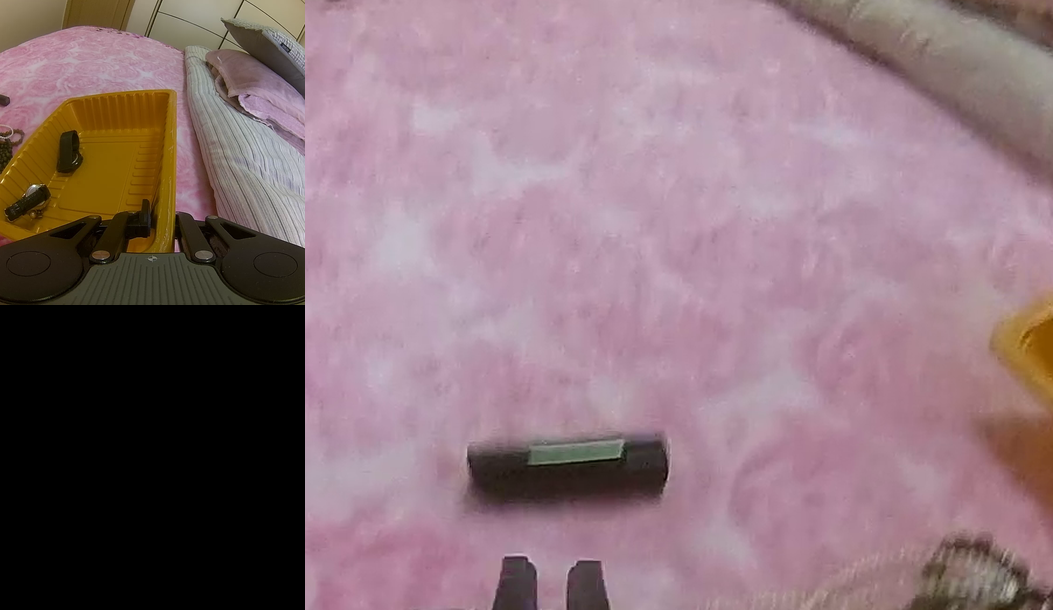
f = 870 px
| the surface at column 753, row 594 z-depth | 28.3 centimeters |
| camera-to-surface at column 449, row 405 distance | 36.2 centimeters |
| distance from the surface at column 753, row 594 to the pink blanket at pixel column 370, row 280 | 27.6 centimeters |
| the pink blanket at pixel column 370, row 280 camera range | 44.8 centimeters |
